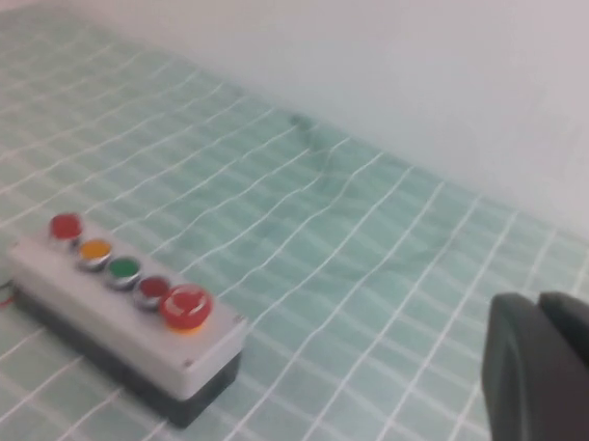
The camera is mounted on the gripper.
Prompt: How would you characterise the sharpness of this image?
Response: Slightly soft and blurry

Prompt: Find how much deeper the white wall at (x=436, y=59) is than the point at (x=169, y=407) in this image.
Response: 27.8 cm

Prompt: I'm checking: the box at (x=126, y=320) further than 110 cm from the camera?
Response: no

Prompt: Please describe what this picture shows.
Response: A grey control box with a row of coloured push buttons rests on a pale green surface with lighter stripes, with a plain pale wall behind it and part of a dark gripper at the right edge.

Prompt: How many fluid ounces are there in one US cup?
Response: 8 fluid ounces

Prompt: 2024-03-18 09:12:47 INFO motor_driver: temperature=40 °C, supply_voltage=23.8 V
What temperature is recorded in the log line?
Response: 40 °C

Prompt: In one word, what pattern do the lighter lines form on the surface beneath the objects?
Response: Checked

